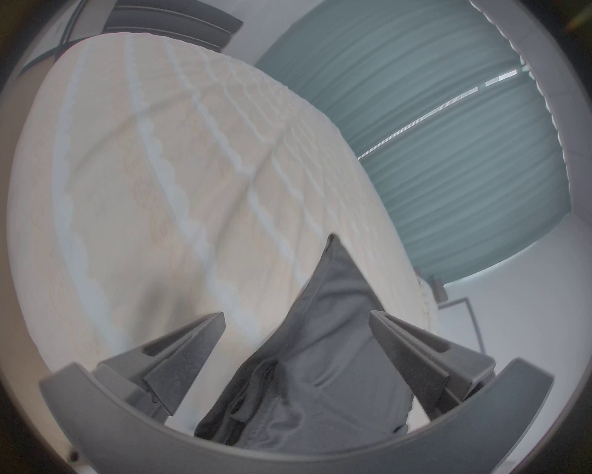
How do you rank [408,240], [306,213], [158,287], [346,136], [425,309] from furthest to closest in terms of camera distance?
1. [408,240]
2. [346,136]
3. [425,309]
4. [306,213]
5. [158,287]

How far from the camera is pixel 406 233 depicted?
1445mm

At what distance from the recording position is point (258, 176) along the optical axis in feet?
0.58

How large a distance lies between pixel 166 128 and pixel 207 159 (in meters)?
0.05

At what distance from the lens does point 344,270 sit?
0.23 metres

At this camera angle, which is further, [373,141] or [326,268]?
[373,141]

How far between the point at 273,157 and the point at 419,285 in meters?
1.59

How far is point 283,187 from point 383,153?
145.2cm

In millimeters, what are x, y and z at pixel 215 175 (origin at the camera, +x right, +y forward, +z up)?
(-73, 132, 57)

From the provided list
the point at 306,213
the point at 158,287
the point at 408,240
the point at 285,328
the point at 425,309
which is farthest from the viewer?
the point at 408,240

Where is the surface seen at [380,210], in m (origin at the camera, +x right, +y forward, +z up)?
(0.454, 0.788, 0.141)

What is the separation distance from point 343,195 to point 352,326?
0.29m

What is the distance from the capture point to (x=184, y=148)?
0.12m

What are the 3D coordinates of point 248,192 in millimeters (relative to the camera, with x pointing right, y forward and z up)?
(-47, 156, 46)

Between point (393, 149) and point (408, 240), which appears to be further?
point (408, 240)

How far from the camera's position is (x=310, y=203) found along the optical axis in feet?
0.79

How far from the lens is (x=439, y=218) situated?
1.21 m

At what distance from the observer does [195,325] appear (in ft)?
0.23

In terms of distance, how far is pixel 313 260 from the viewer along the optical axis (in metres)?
0.20

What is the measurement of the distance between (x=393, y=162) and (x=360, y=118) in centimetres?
48.6

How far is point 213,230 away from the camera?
0.372 ft

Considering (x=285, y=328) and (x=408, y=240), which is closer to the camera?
(x=285, y=328)

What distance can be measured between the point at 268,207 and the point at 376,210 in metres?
0.64
